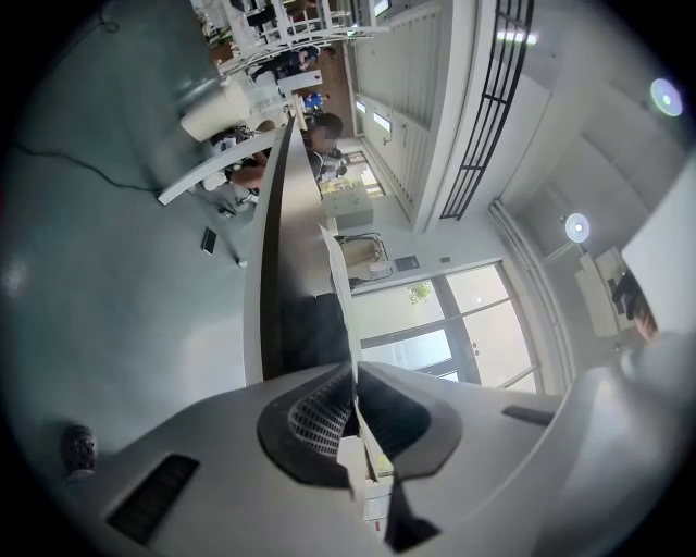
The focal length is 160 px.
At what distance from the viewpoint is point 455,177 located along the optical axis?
2.177 m

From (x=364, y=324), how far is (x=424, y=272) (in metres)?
1.518

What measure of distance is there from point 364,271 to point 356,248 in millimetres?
462

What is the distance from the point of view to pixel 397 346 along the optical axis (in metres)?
2.755

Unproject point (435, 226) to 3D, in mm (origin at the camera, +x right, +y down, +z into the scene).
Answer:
(1913, -1178, 3420)

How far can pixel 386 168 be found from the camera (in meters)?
4.416

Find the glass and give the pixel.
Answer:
[495,337]

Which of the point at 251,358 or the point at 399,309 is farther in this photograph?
the point at 399,309

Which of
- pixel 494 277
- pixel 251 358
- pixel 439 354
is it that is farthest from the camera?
pixel 494 277

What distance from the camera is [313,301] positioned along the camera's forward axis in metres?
0.311

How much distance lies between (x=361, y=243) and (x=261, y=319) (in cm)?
277.4

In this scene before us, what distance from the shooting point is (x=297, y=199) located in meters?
0.324

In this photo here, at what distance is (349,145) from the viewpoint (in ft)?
17.329

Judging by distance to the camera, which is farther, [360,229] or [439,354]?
[360,229]

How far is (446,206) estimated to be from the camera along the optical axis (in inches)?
121.92

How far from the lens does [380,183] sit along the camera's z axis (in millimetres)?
4604

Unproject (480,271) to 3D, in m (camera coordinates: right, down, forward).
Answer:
(2.944, -0.156, 3.200)

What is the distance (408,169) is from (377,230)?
1673mm
